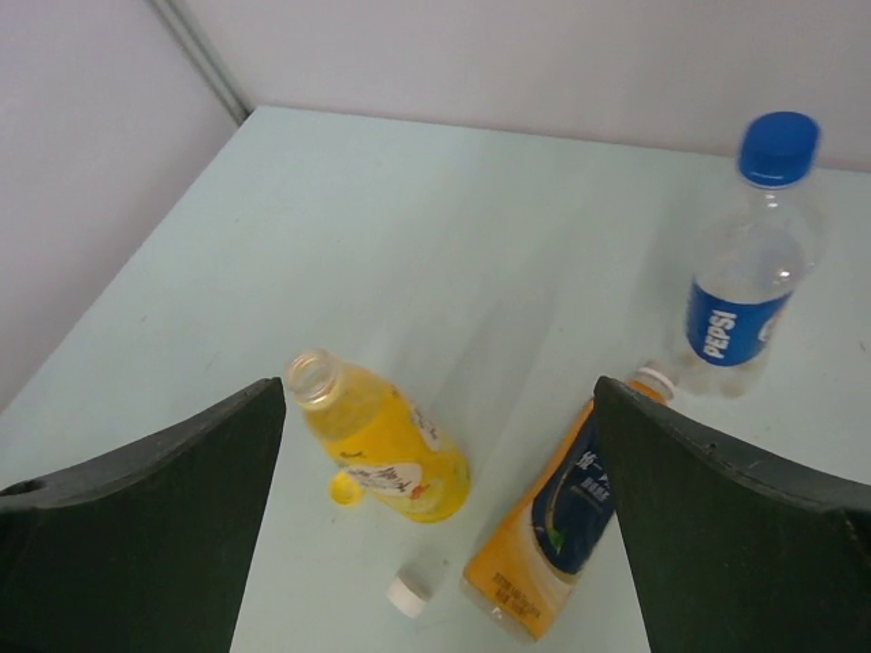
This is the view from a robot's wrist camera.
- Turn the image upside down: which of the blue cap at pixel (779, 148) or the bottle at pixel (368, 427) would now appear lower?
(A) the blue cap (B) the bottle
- A
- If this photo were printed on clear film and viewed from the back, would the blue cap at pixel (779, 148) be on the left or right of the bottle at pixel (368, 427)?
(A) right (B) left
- B
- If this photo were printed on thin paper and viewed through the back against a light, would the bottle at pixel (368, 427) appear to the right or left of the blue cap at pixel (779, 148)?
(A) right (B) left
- A
